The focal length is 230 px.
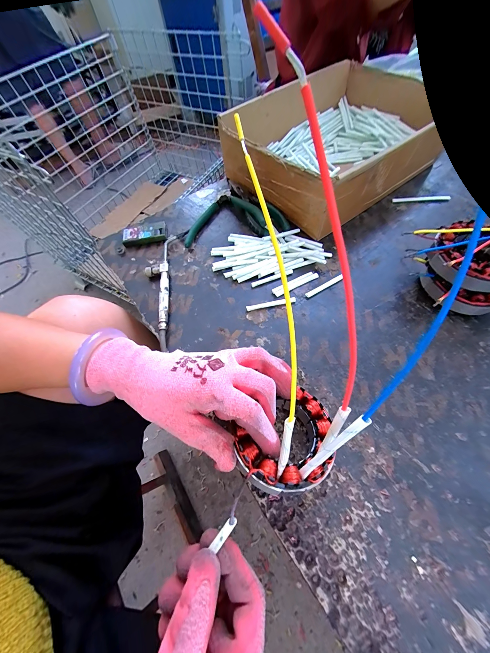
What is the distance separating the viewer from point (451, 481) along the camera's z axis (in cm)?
20.3

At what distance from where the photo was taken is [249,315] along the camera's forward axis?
0.295 meters

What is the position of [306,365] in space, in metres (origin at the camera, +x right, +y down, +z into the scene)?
(0.070, 0.044, 0.261)

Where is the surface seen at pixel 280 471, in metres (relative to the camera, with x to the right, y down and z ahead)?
(0.026, 0.107, 0.170)

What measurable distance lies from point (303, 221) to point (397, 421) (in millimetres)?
285

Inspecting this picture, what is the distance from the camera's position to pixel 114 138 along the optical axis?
1.170m

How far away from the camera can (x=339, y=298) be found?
0.983 ft

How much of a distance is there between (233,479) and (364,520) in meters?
0.596

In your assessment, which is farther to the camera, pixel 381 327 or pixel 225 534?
pixel 381 327

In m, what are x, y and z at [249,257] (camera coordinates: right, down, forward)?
(0.007, -0.098, 0.326)

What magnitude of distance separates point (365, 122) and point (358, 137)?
27 mm

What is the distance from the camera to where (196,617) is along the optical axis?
13.1cm

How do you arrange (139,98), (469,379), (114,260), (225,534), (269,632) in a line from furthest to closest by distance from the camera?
(139,98) > (269,632) > (114,260) > (469,379) > (225,534)

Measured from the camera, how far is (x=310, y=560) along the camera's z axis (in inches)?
7.25

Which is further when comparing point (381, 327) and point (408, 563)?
point (381, 327)

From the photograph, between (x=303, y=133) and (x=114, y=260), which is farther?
(x=303, y=133)

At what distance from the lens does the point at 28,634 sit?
0.208 metres

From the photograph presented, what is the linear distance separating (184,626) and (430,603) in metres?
0.178

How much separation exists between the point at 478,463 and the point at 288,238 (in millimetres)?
328

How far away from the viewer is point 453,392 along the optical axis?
9.38 inches

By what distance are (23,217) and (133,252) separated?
76.3 centimetres

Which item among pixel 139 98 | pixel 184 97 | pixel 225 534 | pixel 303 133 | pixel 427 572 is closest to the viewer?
pixel 225 534

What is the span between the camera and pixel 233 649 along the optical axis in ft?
0.439
